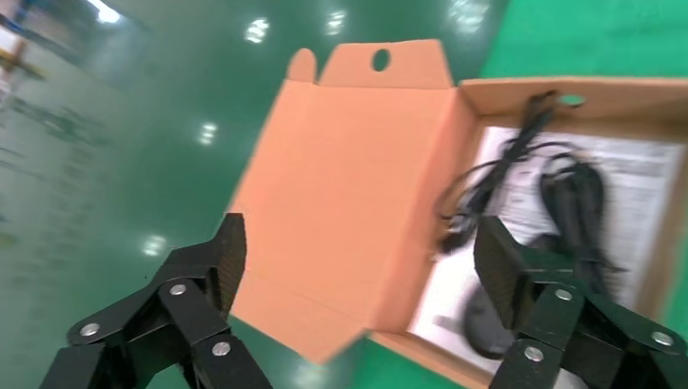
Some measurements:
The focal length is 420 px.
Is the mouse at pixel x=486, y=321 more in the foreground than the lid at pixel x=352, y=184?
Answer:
yep
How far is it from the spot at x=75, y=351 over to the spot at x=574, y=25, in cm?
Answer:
43.0 cm
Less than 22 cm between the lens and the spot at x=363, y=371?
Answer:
nope
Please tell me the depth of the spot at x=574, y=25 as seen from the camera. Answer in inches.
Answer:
14.7 in
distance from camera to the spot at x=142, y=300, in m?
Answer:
0.107 m
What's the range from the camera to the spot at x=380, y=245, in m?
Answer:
0.360 m
